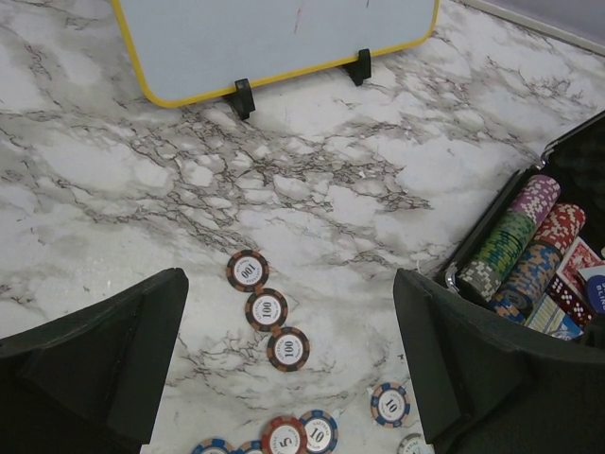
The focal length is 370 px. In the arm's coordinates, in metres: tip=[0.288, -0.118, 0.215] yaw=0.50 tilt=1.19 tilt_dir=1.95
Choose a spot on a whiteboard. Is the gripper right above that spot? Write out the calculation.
Whiteboard: pixel (192, 47)
Spot straight below the gripper: (232, 316)
Error right in the image ≈ -0.057 m
Error up in the image ≈ 0.226 m
Image right, in the arm's axes = (cos(yaw), sin(yaw)) = (cos(0.50), sin(0.50)) = (0.878, 0.479)
Image up, in the arm's axes = (-sin(yaw), cos(yaw)) = (-0.479, 0.878)
Move = error right × image right + error up × image up = -0.057 × (0.878, 0.479) + 0.226 × (-0.479, 0.878) = (-0.158, 0.171) m
New position = tip + move = (0.288, -0.118) + (-0.158, 0.171) = (0.130, 0.053) m
Distance to move = √((-0.158)² + 0.171²) = 0.233 m
Lined up (within 0.02 m)? 0.233 ≥ 0.02, so no
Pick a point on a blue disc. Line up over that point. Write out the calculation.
Blue disc: pixel (319, 425)
Spot straight below the gripper: (232, 316)
Error right in the image ≈ 0.083 m
Error up in the image ≈ -0.093 m
Image right, in the arm's axes = (cos(yaw), sin(yaw)) = (cos(0.50), sin(0.50)) = (0.878, 0.479)
Image up, in the arm's axes = (-sin(yaw), cos(yaw)) = (-0.479, 0.878)
Move = error right × image right + error up × image up = 0.083 × (0.878, 0.479) + (-0.093) × (-0.479, 0.878) = (0.117, -0.042) m
New position = tip + move = (0.288, -0.118) + (0.117, -0.042) = (0.405, -0.160) m
Distance to move = √(0.117² + (-0.042)²) = 0.124 m
Already lined up (within 0.02 m)? 0.124 ≥ 0.02, so no
